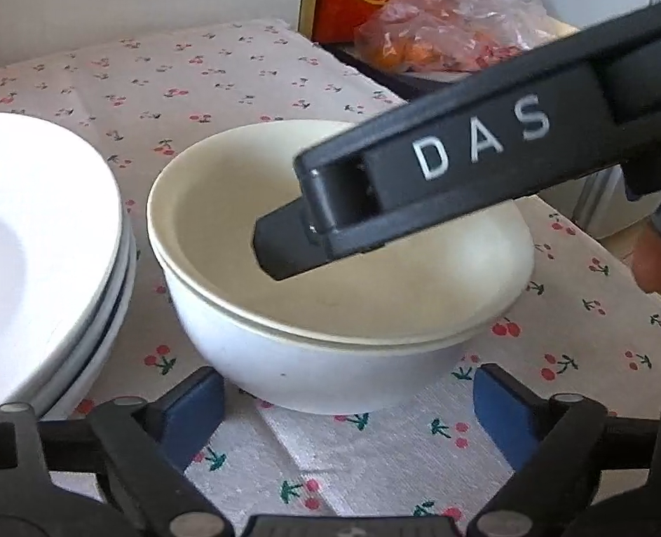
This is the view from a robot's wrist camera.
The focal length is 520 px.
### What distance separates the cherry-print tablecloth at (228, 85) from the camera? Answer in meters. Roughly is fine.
0.35 meters.

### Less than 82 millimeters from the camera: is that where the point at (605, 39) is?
Yep.

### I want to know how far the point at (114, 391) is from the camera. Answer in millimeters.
157 millimeters.

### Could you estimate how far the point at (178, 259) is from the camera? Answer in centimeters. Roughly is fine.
13 centimeters.

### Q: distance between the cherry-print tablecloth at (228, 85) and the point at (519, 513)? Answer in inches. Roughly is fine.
13 inches.

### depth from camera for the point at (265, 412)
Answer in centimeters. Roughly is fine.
16 centimeters.

